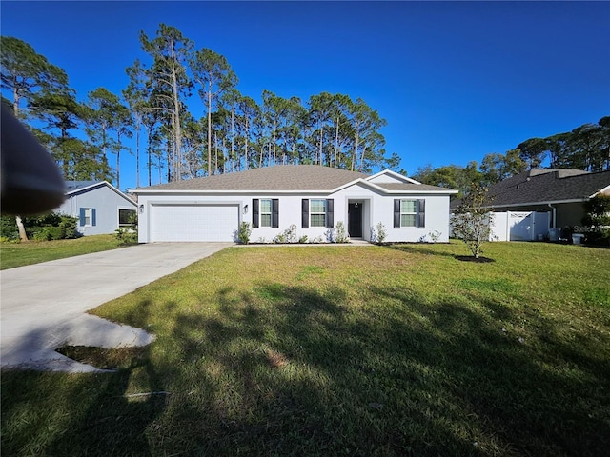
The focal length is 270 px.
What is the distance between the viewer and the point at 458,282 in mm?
5688

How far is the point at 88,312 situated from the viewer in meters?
3.98

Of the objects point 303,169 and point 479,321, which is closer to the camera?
point 479,321

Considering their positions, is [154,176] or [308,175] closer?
[308,175]

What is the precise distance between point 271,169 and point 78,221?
41.9ft

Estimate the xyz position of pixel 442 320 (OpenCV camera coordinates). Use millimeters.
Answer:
(1898, 1268, 3744)

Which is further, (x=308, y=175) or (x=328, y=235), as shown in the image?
(x=308, y=175)

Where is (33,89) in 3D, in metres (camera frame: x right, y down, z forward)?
(-15.36, -7.91, 15.39)

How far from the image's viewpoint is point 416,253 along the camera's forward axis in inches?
388

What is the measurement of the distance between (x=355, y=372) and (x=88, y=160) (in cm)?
3142

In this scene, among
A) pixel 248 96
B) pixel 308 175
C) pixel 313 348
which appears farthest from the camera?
pixel 248 96

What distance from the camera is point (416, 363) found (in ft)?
8.97

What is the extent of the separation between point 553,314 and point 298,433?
419cm

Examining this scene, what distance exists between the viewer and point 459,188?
3628 centimetres

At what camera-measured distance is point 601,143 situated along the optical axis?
34.0 m

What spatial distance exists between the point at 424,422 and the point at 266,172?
16164 millimetres

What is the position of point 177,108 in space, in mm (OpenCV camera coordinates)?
(-9646, -9140, 20594)

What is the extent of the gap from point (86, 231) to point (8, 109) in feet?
74.0

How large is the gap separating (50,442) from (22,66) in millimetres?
20562

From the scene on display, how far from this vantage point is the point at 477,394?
7.48 feet

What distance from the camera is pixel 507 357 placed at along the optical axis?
112 inches

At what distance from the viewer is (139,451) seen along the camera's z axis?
5.86ft

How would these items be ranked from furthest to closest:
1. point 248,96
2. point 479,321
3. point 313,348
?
1. point 248,96
2. point 479,321
3. point 313,348
